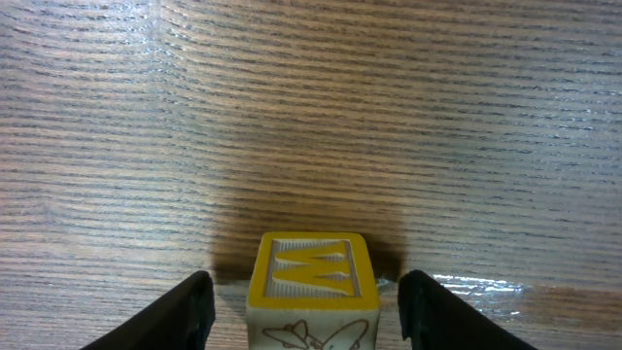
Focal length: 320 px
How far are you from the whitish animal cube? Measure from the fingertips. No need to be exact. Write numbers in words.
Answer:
three centimetres
